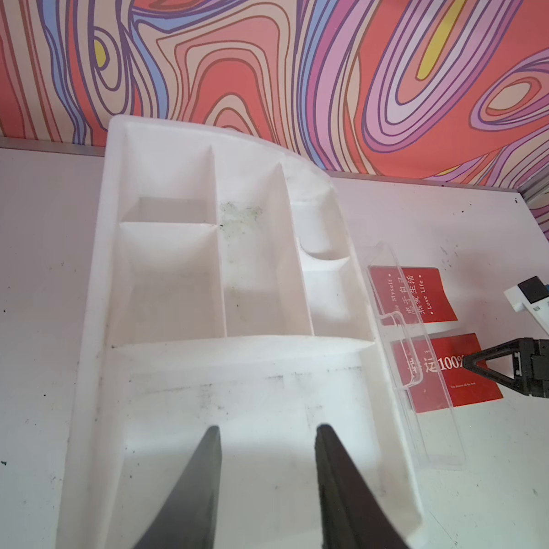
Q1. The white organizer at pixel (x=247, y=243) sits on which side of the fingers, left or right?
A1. Left.

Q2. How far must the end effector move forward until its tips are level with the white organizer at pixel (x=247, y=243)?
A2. Around 0.154 m.

